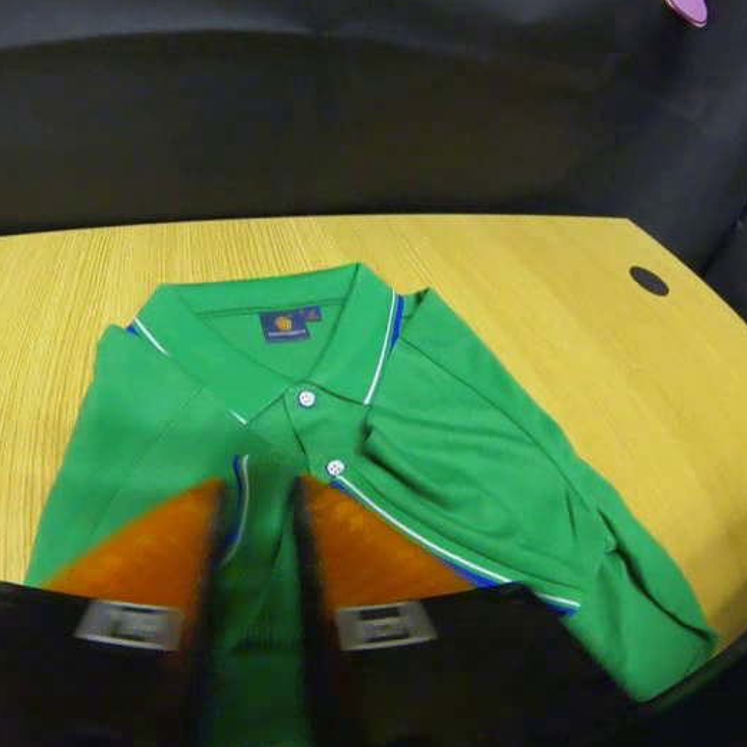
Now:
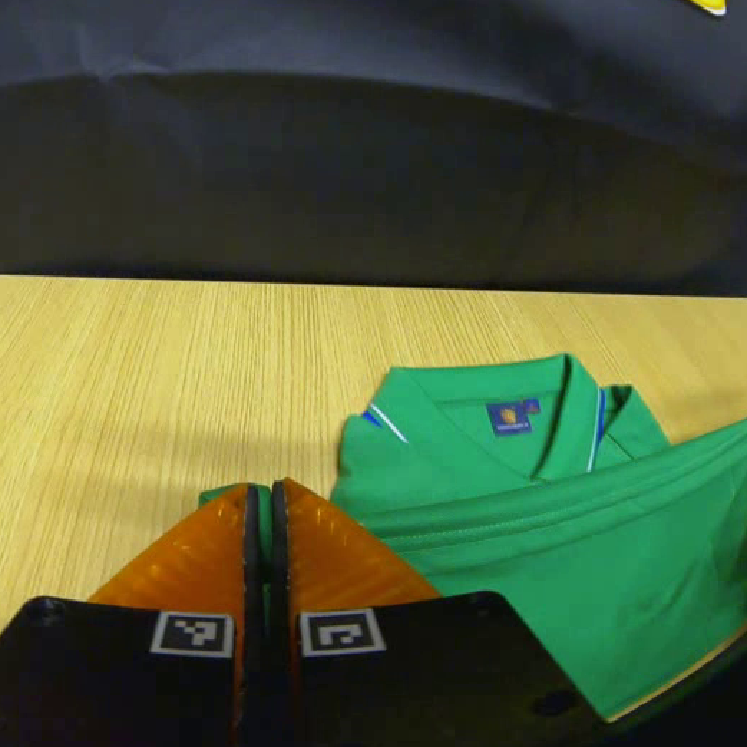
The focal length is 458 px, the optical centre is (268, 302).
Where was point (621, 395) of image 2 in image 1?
[420, 299]
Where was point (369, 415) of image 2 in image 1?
[132, 329]
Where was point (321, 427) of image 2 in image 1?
[89, 343]
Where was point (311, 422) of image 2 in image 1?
[79, 341]
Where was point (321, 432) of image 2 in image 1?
[84, 349]
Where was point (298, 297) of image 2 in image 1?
[93, 239]
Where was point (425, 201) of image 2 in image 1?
[200, 137]
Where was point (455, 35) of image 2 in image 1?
out of view
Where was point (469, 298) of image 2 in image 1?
[263, 226]
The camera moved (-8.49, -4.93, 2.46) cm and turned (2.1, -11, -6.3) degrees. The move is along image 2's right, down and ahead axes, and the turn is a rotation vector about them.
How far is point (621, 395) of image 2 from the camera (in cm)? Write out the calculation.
In image 1: (420, 299)
Lens distortion: too large to triangulate
Estimated depth ≈ 23.9 cm
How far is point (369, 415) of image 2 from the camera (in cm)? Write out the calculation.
In image 1: (132, 329)
Lens distortion: too large to triangulate
Estimated depth ≈ 24.2 cm
